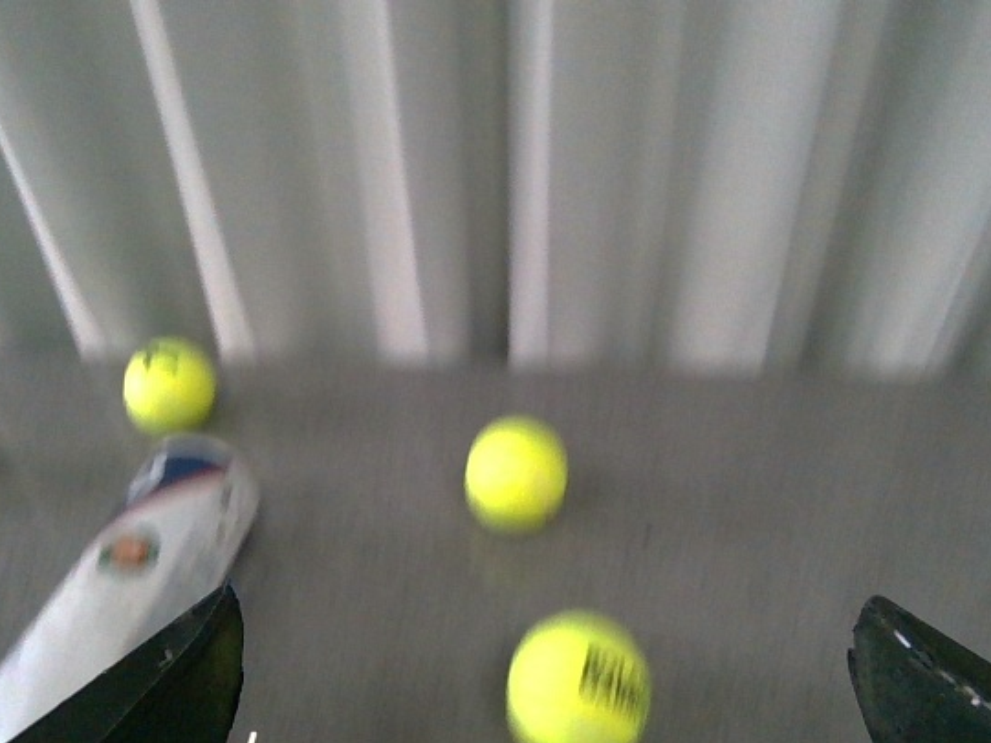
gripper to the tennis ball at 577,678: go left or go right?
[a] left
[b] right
[b] right

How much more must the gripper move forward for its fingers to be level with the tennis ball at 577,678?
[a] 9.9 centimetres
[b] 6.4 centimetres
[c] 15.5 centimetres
[c] 15.5 centimetres

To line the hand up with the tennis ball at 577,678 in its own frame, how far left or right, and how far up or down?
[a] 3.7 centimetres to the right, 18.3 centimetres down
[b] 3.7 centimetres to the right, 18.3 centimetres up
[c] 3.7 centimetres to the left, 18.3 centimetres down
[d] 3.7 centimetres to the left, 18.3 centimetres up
[a] 3.7 centimetres to the right, 18.3 centimetres down

